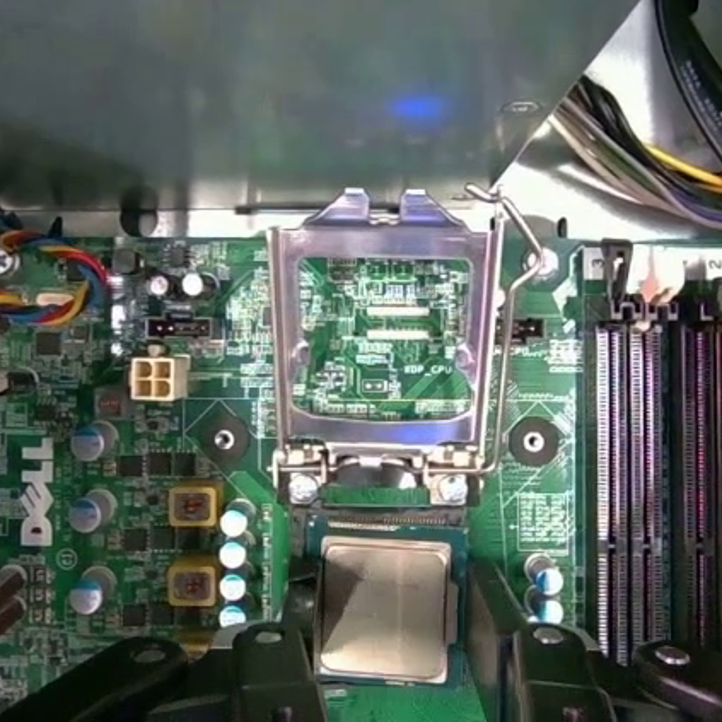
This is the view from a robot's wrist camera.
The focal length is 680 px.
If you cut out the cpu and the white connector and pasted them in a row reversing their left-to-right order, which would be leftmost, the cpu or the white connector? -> the cpu
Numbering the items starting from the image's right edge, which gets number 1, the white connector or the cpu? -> the cpu
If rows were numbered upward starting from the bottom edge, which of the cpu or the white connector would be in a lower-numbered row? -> the cpu
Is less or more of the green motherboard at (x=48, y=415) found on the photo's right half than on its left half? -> less
